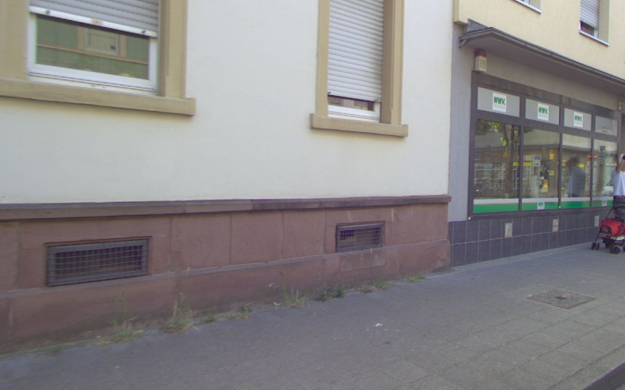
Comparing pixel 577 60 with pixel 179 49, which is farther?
pixel 577 60

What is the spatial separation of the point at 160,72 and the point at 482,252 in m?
5.36

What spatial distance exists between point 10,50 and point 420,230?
4.79m

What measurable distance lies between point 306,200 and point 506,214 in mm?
4147

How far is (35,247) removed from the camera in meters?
3.62

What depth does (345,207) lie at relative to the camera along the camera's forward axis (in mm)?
5399

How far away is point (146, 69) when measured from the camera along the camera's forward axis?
4.41m

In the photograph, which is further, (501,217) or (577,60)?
(577,60)

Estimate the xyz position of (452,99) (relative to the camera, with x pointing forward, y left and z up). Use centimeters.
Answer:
(665, -204, 134)

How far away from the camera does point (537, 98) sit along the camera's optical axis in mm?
8031

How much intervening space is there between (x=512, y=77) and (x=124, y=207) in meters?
6.38

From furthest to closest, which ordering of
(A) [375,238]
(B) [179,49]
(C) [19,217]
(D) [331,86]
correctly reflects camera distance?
(A) [375,238] > (D) [331,86] > (B) [179,49] > (C) [19,217]

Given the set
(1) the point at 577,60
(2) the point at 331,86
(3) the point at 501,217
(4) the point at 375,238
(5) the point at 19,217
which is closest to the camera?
(5) the point at 19,217

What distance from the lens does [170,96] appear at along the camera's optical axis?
4.21 metres

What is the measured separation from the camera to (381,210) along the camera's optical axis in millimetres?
5758

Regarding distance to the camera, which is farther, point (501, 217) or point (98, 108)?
point (501, 217)

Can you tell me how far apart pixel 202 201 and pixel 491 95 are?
505 centimetres

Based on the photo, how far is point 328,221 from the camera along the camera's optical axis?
5.27 metres

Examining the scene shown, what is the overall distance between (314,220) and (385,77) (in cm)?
212

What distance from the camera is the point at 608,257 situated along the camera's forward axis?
25.3 ft

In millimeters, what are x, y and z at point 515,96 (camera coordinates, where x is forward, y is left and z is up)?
(7610, -3403, 1581)

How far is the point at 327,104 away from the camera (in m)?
5.55

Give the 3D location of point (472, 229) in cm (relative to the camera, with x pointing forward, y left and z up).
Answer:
(704, -246, -50)
